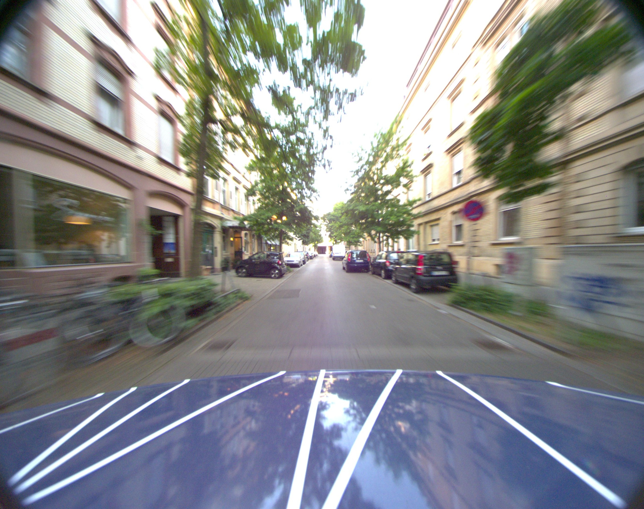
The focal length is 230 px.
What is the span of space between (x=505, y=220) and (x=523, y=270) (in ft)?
22.9

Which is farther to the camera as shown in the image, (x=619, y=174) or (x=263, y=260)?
(x=263, y=260)

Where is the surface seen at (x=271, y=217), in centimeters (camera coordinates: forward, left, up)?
(1437, 328, 251)

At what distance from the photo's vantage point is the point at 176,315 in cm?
372

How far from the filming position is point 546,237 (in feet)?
26.2

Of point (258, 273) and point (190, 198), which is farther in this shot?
point (258, 273)

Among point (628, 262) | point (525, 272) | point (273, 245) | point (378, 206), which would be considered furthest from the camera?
point (273, 245)

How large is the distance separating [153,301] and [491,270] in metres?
12.6

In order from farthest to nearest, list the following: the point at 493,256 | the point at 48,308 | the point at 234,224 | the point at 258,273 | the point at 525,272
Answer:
the point at 234,224 > the point at 258,273 > the point at 493,256 > the point at 525,272 > the point at 48,308

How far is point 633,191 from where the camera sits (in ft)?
23.2

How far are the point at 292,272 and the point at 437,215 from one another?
1128 cm

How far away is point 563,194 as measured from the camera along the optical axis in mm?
7435

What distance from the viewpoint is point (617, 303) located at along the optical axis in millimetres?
3791

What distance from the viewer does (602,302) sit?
3974 millimetres

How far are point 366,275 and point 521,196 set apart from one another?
962 centimetres

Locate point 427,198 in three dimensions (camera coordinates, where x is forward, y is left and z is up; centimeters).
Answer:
(1784, -819, 461)

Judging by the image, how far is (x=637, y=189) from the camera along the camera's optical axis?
7.05m

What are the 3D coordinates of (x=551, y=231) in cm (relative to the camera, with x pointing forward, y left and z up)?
(777, -786, 88)

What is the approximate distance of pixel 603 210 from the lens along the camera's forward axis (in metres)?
6.29

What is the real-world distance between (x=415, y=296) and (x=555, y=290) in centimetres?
350

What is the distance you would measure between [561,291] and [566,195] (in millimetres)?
4830

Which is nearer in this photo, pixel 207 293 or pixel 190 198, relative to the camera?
pixel 207 293

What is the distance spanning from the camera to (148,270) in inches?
348
